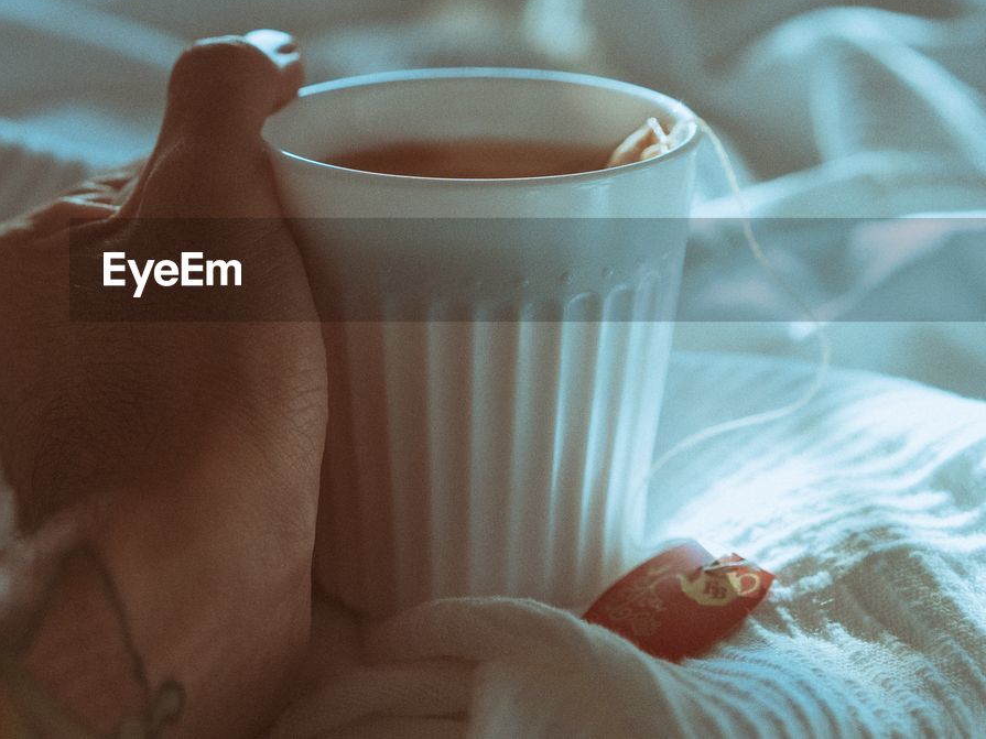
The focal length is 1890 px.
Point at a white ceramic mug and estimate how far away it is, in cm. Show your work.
Pixel: (518, 345)
Edges: (480, 594), (488, 69)
Apparent size = √((488 - 480)² + (594 - 69)²) = 525 px
Actual size ≈ 10.2 cm
Depth = focal length × actual size / apparent size = 1890 × 10.2 / 525 = 36.7 cm
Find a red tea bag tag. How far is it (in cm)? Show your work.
Pixel: (682, 601)
Edges: (584, 619), (775, 577)
Apparent size = √((775 - 584)² + (619 - 577)²) = 196 px
Actual size ≈ 3.9 cm
Depth = focal length × actual size / apparent size = 1890 × 3.9 / 196 = 37.6 cm
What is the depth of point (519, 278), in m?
0.349
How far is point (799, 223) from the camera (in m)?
0.520
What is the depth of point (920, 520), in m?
0.386
